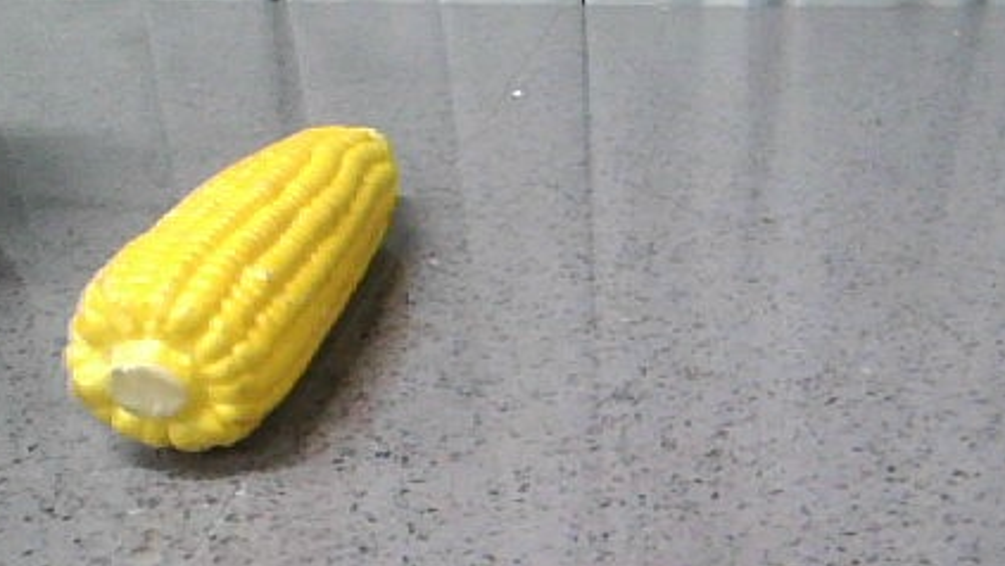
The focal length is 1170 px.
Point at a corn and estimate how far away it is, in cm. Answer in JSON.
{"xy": [200, 324], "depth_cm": 26.2}
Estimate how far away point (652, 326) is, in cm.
34.4
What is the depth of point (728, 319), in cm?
34.8
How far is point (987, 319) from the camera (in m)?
0.34
